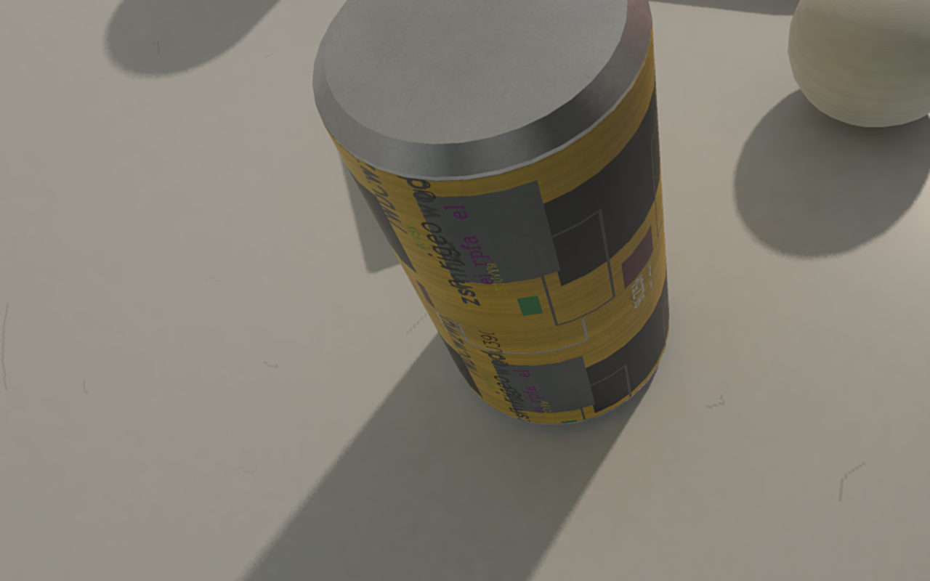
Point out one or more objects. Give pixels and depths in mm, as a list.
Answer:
- can [514, 185]: 147 mm

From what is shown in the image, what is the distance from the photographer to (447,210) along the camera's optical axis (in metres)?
0.153

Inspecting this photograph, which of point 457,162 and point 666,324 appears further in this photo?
point 666,324

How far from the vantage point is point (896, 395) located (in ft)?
0.738

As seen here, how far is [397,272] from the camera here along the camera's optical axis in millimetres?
284

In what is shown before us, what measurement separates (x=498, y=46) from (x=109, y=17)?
316 mm

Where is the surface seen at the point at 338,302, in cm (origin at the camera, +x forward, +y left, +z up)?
(28.3, 4.3, -0.4)

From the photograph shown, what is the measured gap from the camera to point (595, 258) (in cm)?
17.4

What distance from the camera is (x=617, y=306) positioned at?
194 mm

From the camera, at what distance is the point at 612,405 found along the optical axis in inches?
9.22

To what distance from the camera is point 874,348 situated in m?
0.233

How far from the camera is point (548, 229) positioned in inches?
6.27

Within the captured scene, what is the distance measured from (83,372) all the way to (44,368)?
1.7cm

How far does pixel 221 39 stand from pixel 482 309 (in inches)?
9.67

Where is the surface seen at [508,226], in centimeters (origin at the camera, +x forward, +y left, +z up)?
(15.6, -0.8, 1.2)

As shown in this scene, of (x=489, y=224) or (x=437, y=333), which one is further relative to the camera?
(x=437, y=333)

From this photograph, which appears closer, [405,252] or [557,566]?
[405,252]

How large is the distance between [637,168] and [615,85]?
0.080 feet
